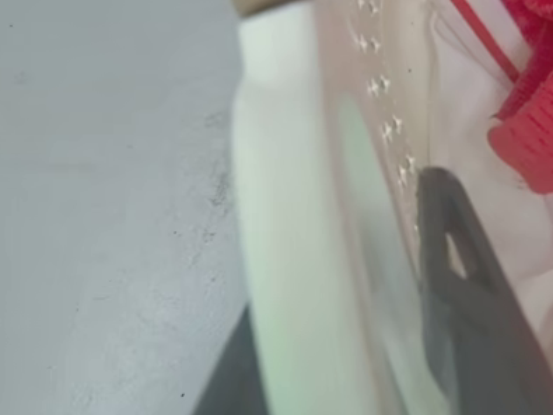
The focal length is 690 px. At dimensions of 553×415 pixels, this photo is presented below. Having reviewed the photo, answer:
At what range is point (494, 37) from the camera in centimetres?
18.4

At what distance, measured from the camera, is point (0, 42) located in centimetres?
43.6

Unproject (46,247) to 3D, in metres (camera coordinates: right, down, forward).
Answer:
(-0.139, 0.023, 0.458)

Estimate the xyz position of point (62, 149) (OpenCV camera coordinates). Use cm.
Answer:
(-12.7, -3.7, 44.4)

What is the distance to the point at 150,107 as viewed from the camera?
0.433m

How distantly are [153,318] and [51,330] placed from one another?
0.064m

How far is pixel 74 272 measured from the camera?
0.459m

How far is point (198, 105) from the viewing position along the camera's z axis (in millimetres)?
429

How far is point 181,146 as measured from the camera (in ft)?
1.429

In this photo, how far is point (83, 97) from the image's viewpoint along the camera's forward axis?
1.433 ft

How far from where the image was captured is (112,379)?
470mm

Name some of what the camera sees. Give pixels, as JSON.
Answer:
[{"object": "white side handle", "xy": [286, 126]}]

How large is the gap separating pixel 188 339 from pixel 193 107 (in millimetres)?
147

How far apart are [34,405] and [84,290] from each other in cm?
8.3
